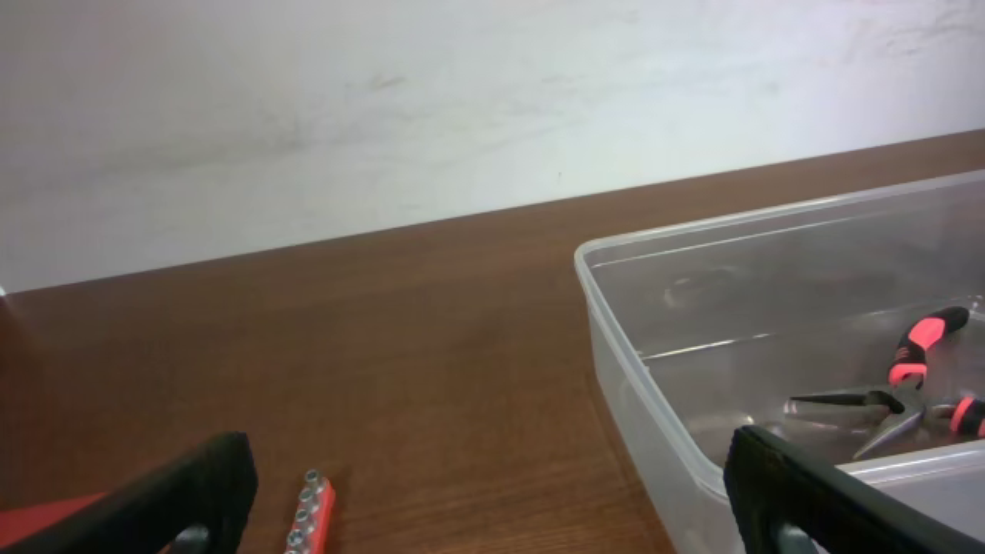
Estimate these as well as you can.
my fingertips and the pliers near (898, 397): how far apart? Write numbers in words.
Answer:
thirty centimetres
